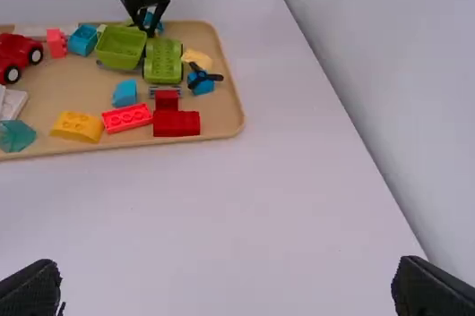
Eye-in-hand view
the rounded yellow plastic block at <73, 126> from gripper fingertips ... 411 mm.
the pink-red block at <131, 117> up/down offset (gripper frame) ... Down by 99 mm.
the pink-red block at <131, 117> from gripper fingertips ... 417 mm.
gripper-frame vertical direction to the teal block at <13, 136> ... Down.
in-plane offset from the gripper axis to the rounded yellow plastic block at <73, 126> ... Left by 199 mm, down by 98 mm.
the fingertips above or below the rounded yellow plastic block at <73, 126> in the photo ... Below.
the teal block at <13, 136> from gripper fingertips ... 438 mm.
